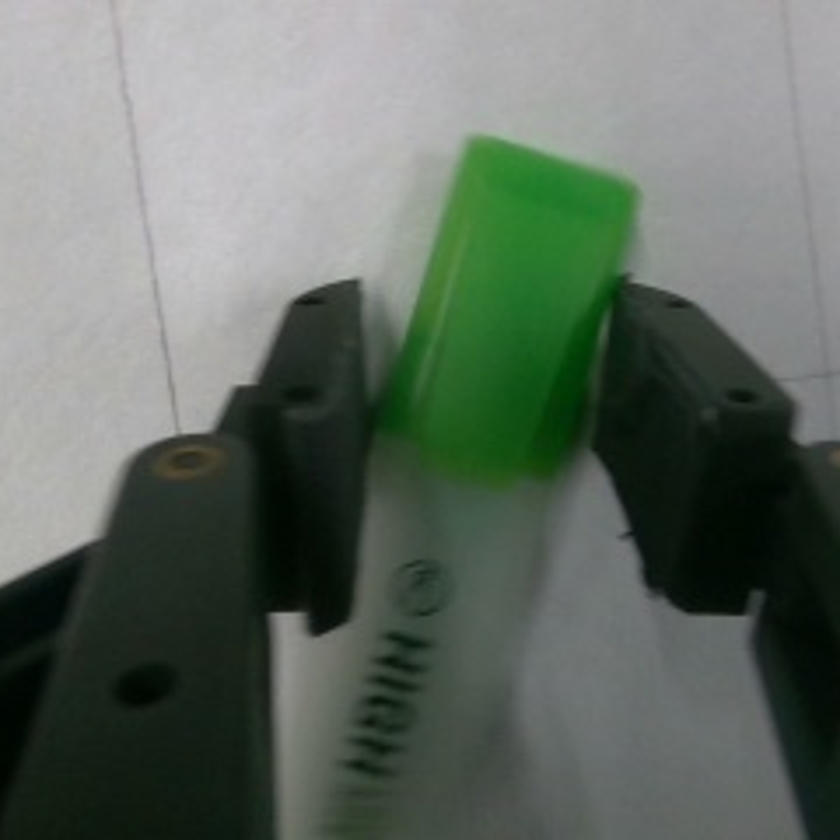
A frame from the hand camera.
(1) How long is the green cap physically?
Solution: Roughly 43 millimetres
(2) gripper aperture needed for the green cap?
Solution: Roughly 24 millimetres
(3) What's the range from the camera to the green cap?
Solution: Roughly 97 millimetres
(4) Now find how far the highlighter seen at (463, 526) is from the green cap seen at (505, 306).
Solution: Roughly 29 millimetres
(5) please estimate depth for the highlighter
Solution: Roughly 97 millimetres
